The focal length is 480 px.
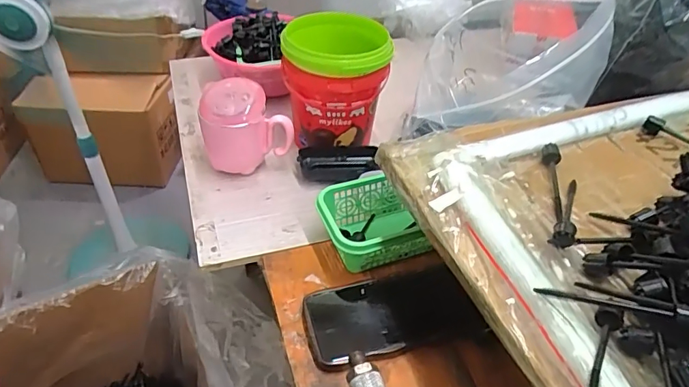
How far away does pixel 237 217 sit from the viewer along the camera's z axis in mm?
550

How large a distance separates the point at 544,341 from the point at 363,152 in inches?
15.15

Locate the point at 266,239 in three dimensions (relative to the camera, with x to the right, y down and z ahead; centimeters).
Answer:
(-8.7, 5.1, 52.9)

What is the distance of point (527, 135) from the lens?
0.437 meters

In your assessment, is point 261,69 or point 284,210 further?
point 261,69

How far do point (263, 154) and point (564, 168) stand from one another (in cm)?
34.9

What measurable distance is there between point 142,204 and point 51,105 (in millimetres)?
403

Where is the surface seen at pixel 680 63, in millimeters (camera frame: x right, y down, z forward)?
(366, -141, 519)

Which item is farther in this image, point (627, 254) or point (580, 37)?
point (580, 37)

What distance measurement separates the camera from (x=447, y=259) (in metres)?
0.353

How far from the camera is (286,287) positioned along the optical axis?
1.550 ft

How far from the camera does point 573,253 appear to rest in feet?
1.112

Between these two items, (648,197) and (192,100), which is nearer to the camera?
(648,197)

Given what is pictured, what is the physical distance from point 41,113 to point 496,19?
1.328 meters

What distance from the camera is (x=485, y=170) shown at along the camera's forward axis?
1.302ft

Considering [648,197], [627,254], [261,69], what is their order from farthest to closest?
[261,69] > [648,197] > [627,254]

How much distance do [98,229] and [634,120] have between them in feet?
4.928

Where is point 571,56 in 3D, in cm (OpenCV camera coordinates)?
(22.8, -13.8, 48.0)

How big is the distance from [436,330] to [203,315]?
1.364 feet

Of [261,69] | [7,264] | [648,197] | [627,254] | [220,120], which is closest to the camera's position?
[627,254]

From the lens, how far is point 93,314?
2.593 ft

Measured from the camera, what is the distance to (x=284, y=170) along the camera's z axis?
61.7 centimetres

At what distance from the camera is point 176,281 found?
0.804 metres
